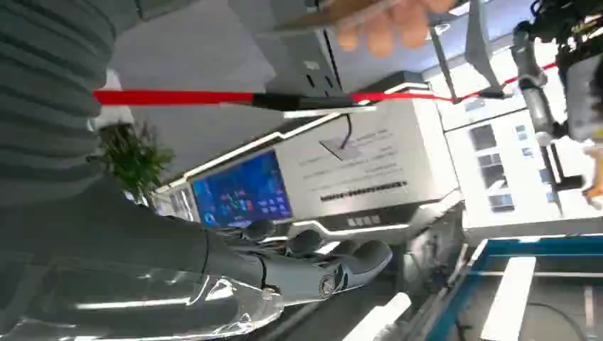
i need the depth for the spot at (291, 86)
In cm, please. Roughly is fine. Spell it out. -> One hundred centimetres
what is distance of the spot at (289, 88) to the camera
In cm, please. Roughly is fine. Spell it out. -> One hundred one centimetres
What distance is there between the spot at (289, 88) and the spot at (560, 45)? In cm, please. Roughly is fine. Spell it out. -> One hundred twenty-three centimetres
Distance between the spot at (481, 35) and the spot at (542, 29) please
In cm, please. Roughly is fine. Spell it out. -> One hundred seventy-two centimetres
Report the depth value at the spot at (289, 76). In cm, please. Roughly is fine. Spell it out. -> One hundred one centimetres
